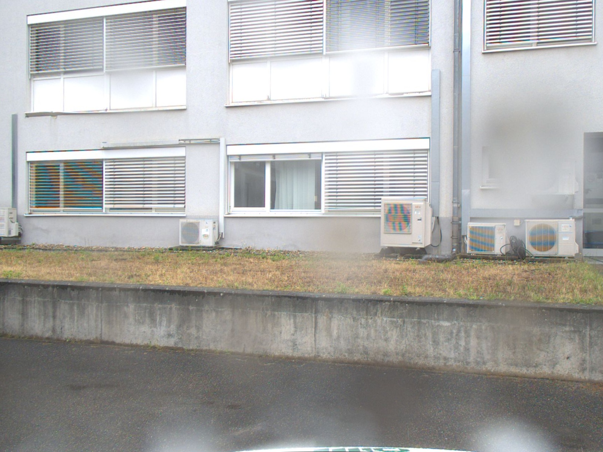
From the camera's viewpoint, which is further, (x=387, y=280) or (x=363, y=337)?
(x=387, y=280)

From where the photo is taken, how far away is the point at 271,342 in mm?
6584

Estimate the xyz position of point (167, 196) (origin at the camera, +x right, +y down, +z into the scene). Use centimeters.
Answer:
(-352, -73, 1620)

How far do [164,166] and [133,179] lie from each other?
84 cm

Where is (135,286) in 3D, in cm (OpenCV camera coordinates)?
(-197, 68, 732)

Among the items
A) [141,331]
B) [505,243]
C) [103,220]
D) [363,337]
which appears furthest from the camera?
[103,220]

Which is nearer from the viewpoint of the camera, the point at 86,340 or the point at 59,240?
the point at 86,340

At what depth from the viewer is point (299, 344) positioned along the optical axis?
21.3 ft

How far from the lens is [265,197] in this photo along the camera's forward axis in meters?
15.0

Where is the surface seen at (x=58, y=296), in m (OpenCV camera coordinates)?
(-2.96, 0.82, 7.58)

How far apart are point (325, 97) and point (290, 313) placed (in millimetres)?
6615

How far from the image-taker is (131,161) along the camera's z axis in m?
13.8

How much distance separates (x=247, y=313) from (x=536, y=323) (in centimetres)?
301

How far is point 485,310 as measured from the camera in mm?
5828

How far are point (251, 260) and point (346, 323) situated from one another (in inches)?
185

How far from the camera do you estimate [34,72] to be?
48.5 ft

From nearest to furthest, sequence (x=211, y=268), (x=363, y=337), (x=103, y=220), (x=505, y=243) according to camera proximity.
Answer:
(x=363, y=337), (x=211, y=268), (x=505, y=243), (x=103, y=220)

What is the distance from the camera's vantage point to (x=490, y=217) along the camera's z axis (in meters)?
11.0

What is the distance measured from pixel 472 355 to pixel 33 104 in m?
12.6

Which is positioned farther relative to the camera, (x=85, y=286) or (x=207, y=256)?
(x=207, y=256)

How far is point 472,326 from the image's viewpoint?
231 inches

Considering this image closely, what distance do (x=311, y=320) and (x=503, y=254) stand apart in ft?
17.5

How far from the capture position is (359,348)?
20.5 ft
